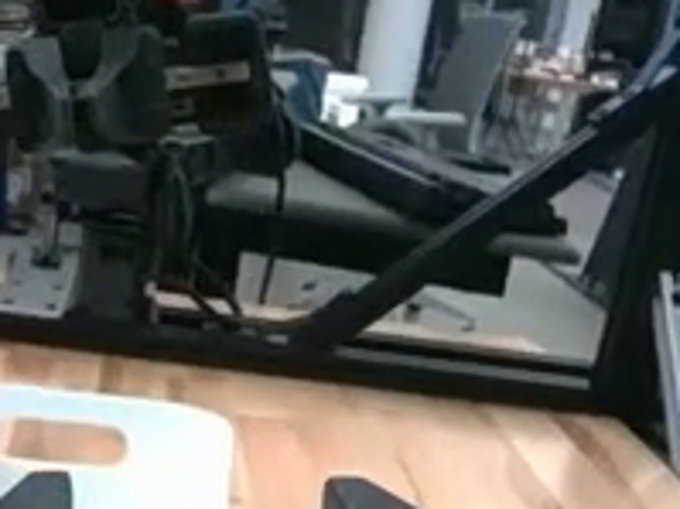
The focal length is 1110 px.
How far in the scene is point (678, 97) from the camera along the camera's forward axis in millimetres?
777

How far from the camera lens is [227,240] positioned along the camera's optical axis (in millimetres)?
1069

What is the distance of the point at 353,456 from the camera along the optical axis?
65.2 cm

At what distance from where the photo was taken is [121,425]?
452 mm

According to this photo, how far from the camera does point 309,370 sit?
0.772m

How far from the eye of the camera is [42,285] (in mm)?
781

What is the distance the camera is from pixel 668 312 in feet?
2.616

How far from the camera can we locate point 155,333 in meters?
0.752

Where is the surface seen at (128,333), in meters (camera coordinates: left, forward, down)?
(0.145, 0.746, 0.054)

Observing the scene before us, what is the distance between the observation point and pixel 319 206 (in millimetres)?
1067
